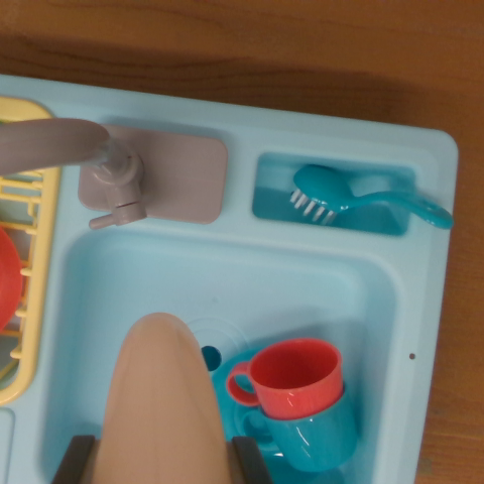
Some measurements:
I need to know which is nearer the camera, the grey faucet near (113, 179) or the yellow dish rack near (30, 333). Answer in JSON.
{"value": "grey faucet"}
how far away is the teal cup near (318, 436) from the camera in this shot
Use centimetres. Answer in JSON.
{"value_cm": 38.1}
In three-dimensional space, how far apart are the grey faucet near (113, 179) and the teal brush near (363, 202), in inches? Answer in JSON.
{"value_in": 6.2}
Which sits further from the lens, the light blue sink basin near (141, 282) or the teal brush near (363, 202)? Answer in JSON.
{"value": "light blue sink basin"}
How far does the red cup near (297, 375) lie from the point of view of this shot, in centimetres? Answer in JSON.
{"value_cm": 40.8}
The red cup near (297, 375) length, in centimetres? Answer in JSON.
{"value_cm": 7.7}
